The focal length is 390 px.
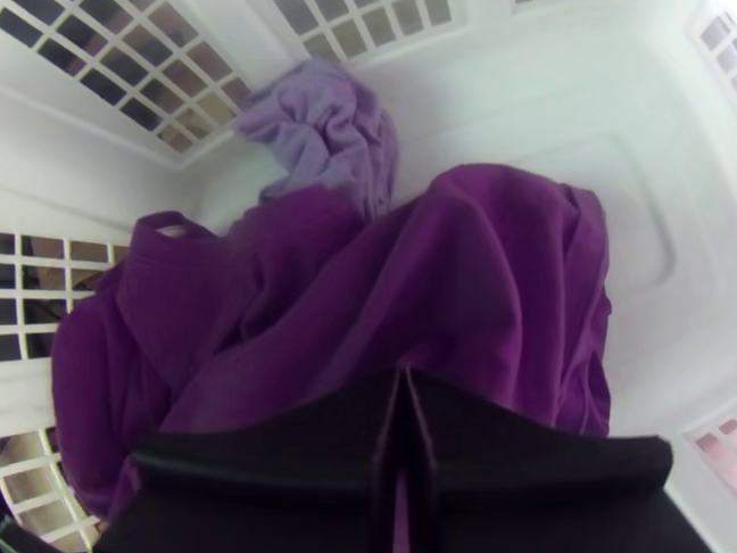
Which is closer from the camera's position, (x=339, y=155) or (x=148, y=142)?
(x=339, y=155)

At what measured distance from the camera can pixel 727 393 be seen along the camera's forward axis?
0.179 meters

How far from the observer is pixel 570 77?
21.8cm

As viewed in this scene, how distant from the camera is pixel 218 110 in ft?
0.824

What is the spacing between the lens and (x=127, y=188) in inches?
9.89

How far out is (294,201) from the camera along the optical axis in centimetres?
16.8

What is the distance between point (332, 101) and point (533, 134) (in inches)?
5.11

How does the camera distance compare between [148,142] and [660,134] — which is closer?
[660,134]

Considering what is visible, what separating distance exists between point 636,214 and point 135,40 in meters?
0.329

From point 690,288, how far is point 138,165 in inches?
15.93

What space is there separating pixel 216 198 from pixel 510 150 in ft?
0.715

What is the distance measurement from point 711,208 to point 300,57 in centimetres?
30.1

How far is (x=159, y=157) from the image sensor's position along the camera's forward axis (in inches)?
10.42

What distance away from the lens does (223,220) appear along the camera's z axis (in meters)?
0.287

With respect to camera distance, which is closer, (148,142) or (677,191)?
(677,191)

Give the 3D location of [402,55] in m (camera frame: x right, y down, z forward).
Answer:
(0.021, -0.155, 0.244)

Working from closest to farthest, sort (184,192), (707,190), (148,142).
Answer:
(707,190) → (148,142) → (184,192)

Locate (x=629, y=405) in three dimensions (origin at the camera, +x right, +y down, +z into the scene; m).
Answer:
(0.170, 0.086, 0.206)

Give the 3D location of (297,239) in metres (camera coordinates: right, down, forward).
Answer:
(-0.029, -0.015, 0.160)

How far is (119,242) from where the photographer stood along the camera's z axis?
25.0 centimetres

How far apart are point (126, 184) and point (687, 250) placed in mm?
401

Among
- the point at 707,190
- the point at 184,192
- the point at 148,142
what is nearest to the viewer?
the point at 707,190

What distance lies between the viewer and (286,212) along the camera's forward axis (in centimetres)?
16.5
